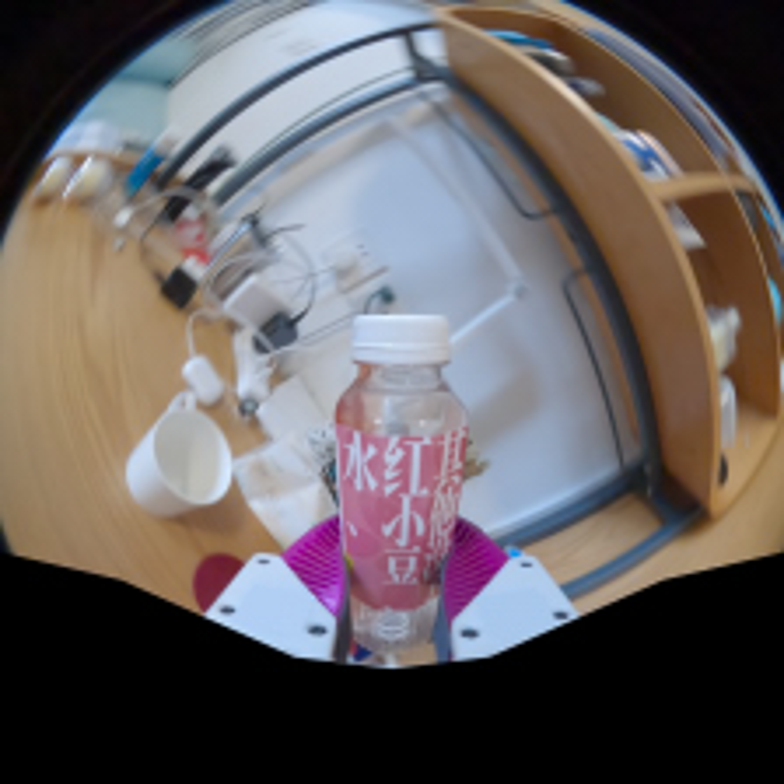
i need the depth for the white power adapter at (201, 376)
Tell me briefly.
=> Close to 11.9 in.
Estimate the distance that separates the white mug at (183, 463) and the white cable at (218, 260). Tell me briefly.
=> Estimated: 10.9 in.
